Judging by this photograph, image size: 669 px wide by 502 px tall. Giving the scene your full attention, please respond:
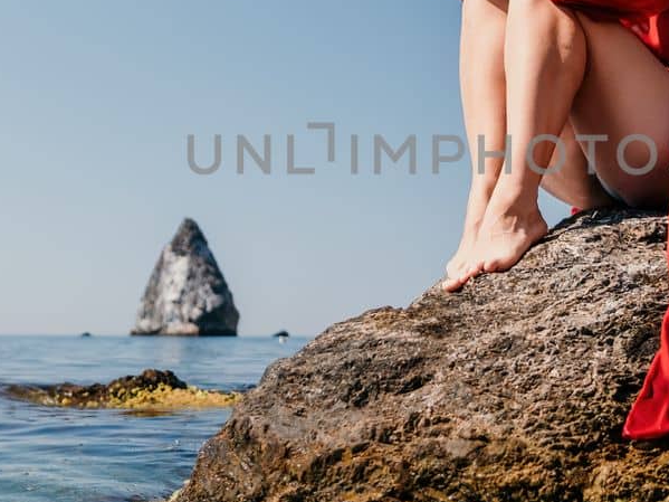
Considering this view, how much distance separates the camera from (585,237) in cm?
400

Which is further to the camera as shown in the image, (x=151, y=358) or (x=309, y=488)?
(x=151, y=358)

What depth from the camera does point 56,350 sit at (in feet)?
112

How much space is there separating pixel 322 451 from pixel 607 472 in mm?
975

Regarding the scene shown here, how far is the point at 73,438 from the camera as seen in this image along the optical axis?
7227 millimetres

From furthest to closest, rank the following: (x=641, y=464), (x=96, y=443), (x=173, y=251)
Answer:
1. (x=173, y=251)
2. (x=96, y=443)
3. (x=641, y=464)

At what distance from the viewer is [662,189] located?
4.15 m

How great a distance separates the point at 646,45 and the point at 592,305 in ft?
3.70

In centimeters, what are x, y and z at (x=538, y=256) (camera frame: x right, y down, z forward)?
(82, 2, 400)

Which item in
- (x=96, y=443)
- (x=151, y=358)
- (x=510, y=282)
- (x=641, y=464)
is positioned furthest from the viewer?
(x=151, y=358)

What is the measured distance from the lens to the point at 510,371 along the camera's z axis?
3516 mm

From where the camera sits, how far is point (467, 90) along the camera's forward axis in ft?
13.8

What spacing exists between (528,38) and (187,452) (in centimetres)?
388

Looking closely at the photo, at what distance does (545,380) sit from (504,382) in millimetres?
145

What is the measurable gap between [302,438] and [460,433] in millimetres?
595

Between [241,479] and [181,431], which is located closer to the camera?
[241,479]

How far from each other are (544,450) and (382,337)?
81 centimetres

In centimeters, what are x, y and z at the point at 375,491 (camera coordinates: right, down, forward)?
(15, 78, 343)

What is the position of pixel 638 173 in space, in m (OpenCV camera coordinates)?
(1.28, -0.32, 4.12)

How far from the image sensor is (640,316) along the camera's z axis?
11.5 feet

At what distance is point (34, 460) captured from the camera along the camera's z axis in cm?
592

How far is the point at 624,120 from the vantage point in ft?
13.1
